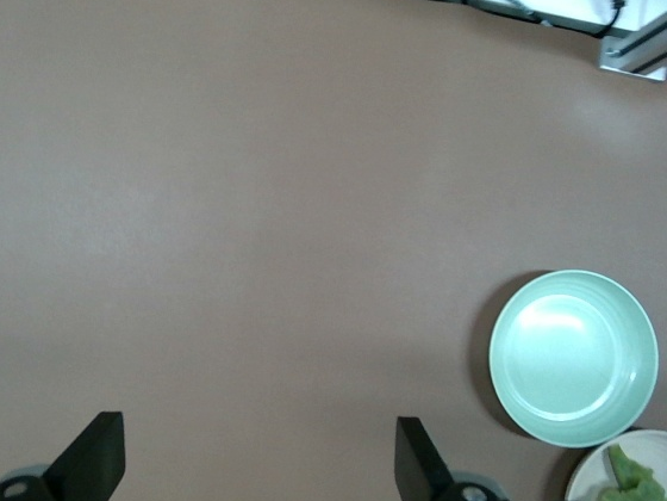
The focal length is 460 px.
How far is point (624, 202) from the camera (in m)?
0.552
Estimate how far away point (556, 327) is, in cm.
53.5
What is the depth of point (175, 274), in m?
0.515
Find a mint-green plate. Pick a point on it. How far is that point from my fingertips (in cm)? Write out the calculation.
Where the fingertips would meet: at (260, 438), depth ≈ 16.4 cm
Mint-green plate: at (573, 347), depth ≈ 53.6 cm
Ahead = object depth − fingertip depth = 53.6 − 16.4 = 37.2 cm
Right of the fingertips ≈ 34.3 cm
Down from the fingertips ≈ 3.6 cm
Straight-line distance = √(ahead² + right² + down²) = √(37.2² + 34.3² + 3.6²) = 50.7 cm
